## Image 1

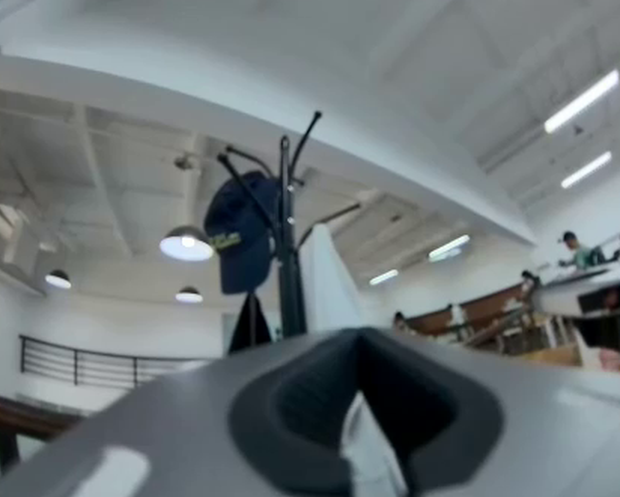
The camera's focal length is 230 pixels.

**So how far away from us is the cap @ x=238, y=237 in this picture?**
About 0.45 m.

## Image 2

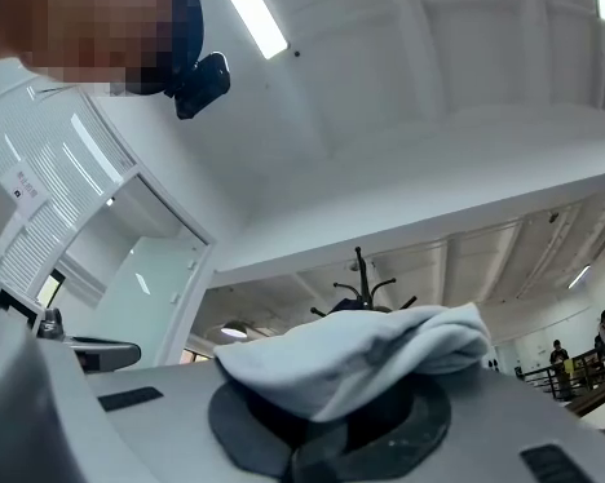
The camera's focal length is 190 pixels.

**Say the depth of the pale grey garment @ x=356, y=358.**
About 0.07 m.

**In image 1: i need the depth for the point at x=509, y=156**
About 2.81 m.

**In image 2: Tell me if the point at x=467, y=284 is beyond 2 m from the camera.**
Yes.

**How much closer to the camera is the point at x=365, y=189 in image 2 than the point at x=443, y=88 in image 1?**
0.49 m.

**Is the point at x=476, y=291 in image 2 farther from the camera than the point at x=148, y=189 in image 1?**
Yes.

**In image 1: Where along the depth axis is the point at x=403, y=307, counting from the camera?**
About 6.53 m.

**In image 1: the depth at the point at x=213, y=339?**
About 5.37 m.

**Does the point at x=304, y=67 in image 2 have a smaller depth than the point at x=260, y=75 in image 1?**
No.

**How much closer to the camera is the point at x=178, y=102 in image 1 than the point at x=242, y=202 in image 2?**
1.61 m.

